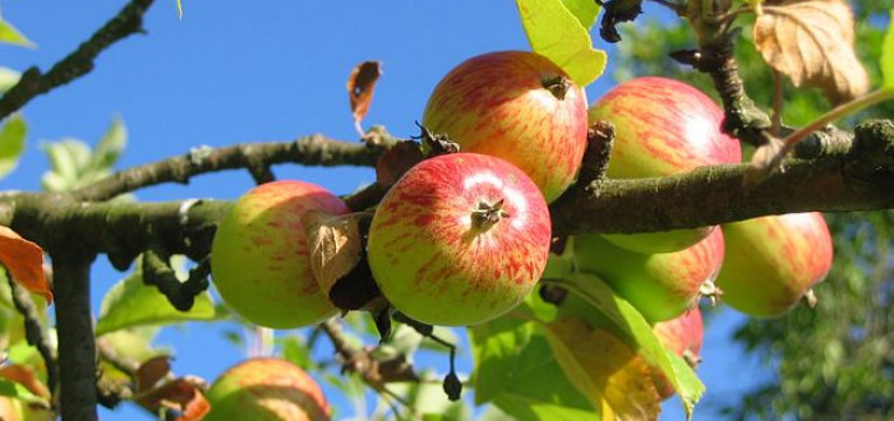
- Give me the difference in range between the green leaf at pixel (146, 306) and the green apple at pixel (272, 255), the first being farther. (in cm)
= 24.6
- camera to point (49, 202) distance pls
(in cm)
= 85.6
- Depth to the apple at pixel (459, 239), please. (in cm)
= 63.1
